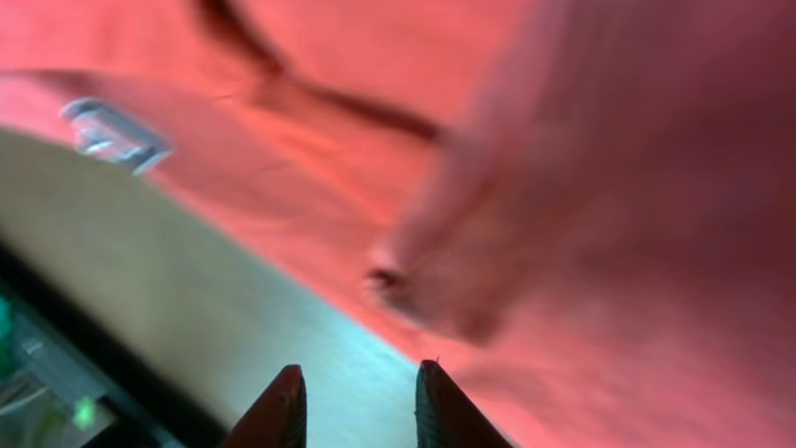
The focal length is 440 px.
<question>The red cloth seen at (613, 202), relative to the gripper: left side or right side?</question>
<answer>right</answer>
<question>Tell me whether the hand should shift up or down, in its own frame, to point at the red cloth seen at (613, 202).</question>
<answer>up</answer>
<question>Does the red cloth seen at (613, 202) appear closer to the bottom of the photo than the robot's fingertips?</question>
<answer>no</answer>
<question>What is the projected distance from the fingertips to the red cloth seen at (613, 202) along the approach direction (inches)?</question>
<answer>1.2 inches</answer>
